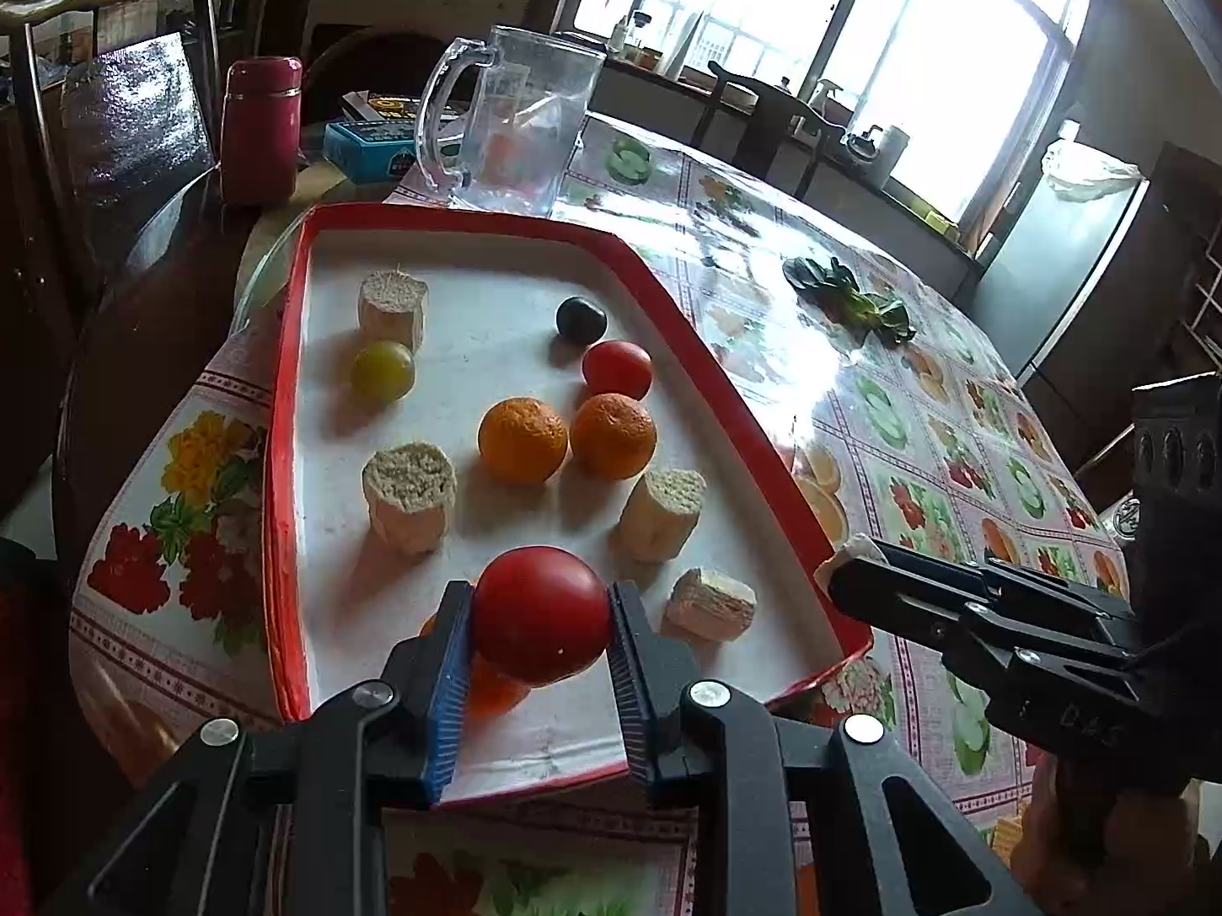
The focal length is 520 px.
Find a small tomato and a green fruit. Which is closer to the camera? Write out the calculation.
Small tomato: pixel (618, 369), depth: about 23.9 cm
Green fruit: pixel (382, 369), depth: about 20.2 cm
Comparison: 20.2 < 23.9
Closer to the camera: green fruit
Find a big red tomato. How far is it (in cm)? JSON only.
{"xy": [542, 613], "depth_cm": 10.3}
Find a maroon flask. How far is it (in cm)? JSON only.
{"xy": [259, 131], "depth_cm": 30.9}
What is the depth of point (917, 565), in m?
0.141
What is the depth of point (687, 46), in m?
1.212
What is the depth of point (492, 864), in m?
0.117
